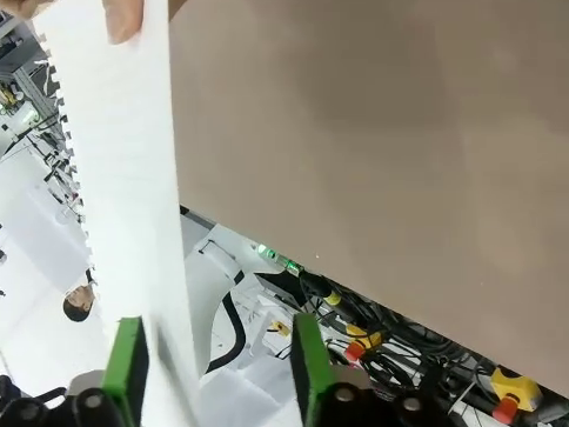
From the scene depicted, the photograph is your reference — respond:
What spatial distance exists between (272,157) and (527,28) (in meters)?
0.274

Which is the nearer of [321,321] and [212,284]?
[212,284]

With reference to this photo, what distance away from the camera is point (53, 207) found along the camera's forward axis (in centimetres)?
226.9

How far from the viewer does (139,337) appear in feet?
0.410

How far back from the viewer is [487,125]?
20.9cm

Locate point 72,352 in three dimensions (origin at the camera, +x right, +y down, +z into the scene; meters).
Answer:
(-1.353, 0.880, 2.400)

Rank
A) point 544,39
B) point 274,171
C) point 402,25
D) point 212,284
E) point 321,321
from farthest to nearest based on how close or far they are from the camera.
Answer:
point 321,321 → point 212,284 → point 274,171 → point 402,25 → point 544,39

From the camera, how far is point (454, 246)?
0.306m

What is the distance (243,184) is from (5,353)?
2640mm

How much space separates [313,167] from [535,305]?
21.4 centimetres

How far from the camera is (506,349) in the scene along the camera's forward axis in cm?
35.5

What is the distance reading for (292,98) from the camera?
1.021 feet

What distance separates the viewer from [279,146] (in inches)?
14.81

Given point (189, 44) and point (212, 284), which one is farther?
point (212, 284)

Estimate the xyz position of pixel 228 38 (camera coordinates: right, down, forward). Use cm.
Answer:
(-4.0, -13.2, 30.3)

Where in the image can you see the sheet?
(133,181)

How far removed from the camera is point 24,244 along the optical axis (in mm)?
2208

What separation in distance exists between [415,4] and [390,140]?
10.4 centimetres
